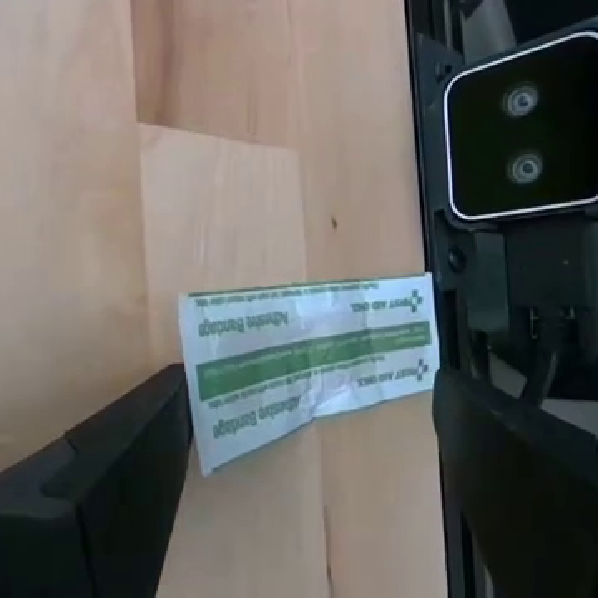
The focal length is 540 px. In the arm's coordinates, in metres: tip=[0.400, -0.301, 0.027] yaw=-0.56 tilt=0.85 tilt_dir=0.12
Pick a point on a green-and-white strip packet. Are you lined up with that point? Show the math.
Green-and-white strip packet: pixel (304, 351)
Spot straight below the gripper: (275, 396)
Error right in the picture ≈ 0.009 m
Error up in the picture ≈ 0.010 m
Picture right, in the arm's axes = (cos(yaw), sin(yaw)) = (cos(-0.56), sin(-0.56)) = (0.847, -0.531)
Picture up, in the arm's axes = (-sin(yaw), cos(yaw)) = (0.531, 0.847)
Move = error right × picture right + error up × picture up = 0.009 × (0.847, -0.531) + 0.010 × (0.531, 0.847) = (0.013, 0.004) m
Goal = tip + move = (0.400, -0.301) + (0.013, 0.004) = (0.413, -0.297) m
Distance to move = √(0.013² + 0.004²) = 0.014 m
Lined up (within 0.02 m)? 0.014 < 0.02, so yes
